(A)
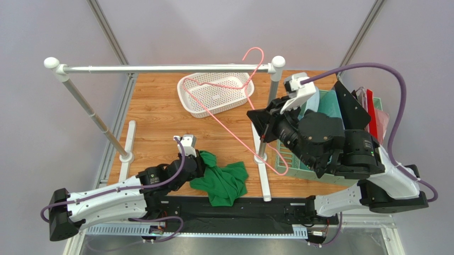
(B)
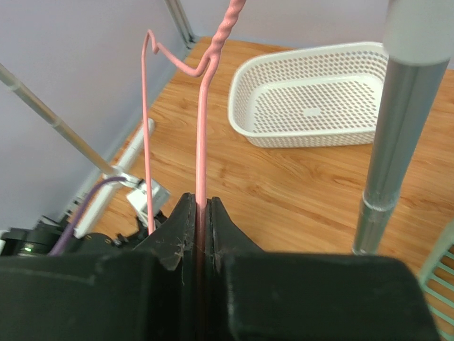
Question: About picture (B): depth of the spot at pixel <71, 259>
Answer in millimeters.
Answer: 33 millimeters.

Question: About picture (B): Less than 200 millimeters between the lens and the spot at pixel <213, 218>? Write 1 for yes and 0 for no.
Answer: 1

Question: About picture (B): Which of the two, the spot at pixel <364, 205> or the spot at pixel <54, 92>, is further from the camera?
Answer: The spot at pixel <54, 92> lies farther out.

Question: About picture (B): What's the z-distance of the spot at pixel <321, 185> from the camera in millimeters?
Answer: 647 millimeters.

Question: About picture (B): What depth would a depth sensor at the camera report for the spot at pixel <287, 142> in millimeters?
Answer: 667 millimeters or so.

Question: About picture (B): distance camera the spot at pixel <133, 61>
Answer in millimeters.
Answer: Approximately 874 millimeters.

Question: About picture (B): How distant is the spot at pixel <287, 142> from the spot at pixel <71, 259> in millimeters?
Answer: Approximately 654 millimeters.

